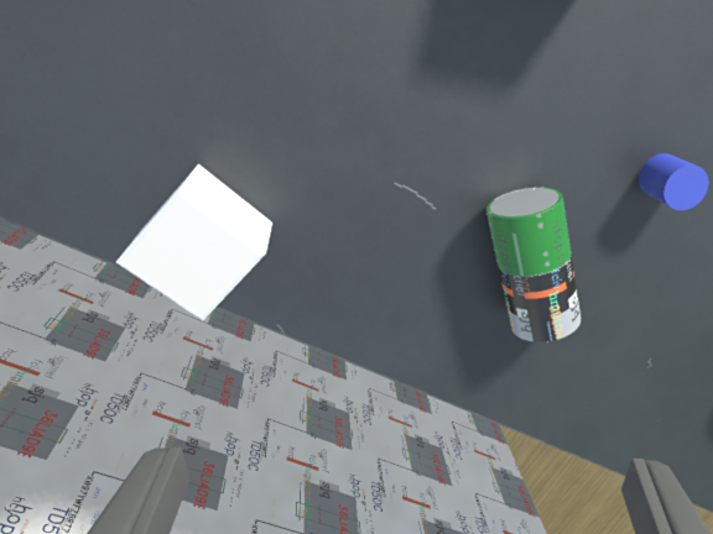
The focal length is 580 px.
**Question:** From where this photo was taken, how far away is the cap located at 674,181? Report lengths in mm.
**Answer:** 191

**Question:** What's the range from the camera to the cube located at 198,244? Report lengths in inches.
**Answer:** 7.0

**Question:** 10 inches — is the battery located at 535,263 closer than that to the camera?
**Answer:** Yes

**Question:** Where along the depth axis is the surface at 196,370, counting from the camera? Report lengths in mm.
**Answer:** 784

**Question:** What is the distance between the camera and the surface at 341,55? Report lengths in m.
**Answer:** 0.186

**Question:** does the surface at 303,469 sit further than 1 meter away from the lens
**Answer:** No

